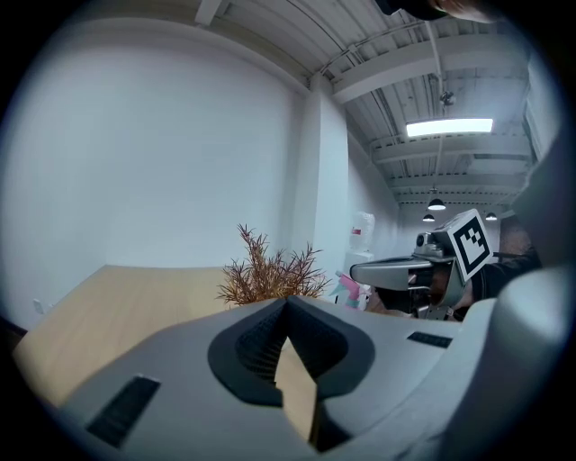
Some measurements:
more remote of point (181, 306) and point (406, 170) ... point (406, 170)
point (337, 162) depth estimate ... 1.27 m
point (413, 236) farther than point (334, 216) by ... 2.42 m
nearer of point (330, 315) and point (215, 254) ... point (330, 315)
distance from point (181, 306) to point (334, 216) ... 1.29 m
